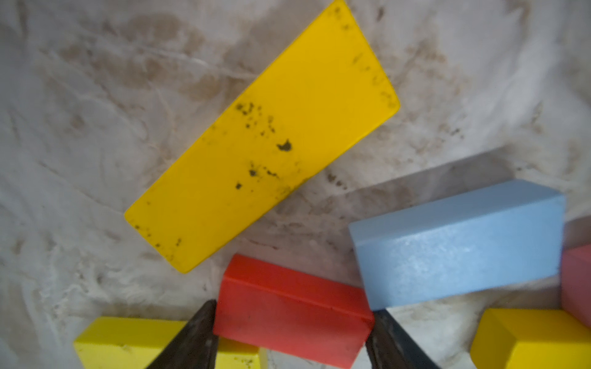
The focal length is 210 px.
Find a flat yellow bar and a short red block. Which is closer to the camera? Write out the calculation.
Flat yellow bar: at (265, 137), depth ≈ 6.1 cm
Short red block: at (297, 287), depth ≈ 8.1 cm
Depths: 6.1 < 8.1
Closer: flat yellow bar
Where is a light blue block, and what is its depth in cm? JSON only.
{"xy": [457, 245], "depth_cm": 6.7}
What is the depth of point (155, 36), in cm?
6.8
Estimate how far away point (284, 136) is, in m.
0.061
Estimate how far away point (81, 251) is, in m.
0.099
